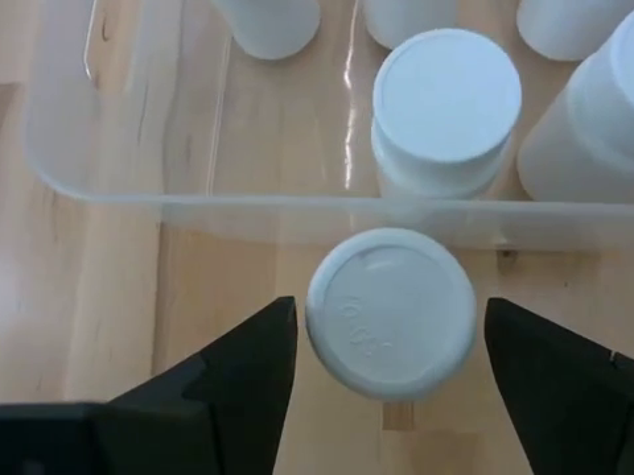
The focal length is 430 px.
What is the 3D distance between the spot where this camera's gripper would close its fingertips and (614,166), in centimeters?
7.4

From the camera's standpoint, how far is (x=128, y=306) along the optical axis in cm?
19.0

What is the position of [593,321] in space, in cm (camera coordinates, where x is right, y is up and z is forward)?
(10.3, -3.1, 14.9)

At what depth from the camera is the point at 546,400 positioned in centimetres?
7.4

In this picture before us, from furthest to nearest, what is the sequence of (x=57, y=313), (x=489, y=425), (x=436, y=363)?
(x=57, y=313), (x=489, y=425), (x=436, y=363)

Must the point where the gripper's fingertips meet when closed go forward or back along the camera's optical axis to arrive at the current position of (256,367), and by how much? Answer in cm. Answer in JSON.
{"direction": "back", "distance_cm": 3.3}

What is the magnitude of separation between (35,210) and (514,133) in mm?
220

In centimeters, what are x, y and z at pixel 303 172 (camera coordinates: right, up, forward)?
(-0.6, 2.8, 18.8)

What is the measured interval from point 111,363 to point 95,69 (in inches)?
5.66

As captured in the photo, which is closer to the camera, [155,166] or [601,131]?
[601,131]

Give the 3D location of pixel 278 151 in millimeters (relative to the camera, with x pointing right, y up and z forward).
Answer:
(-17, 38, 192)

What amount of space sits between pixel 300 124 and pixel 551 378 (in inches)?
5.93

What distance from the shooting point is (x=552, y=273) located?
0.156 metres

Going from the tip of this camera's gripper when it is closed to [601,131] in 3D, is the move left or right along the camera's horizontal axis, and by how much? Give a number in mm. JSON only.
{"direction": "right", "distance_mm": 55}

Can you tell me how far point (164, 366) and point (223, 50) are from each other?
0.482 ft

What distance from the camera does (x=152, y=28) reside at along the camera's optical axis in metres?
0.221

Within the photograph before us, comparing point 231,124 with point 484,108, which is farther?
point 231,124

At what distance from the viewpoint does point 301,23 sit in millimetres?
184

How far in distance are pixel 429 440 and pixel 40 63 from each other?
256 mm

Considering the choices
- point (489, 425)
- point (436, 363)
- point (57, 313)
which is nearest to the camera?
point (436, 363)

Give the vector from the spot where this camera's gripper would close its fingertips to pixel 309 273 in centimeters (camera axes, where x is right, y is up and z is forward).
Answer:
(-2.2, 0.5, 6.9)

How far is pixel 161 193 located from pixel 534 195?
0.158m

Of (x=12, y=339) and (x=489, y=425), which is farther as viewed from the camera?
(x=12, y=339)

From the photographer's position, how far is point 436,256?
0.103 metres

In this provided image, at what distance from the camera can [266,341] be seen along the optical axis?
80mm

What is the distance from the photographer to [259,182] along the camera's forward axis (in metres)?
0.191

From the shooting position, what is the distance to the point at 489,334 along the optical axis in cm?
9.9
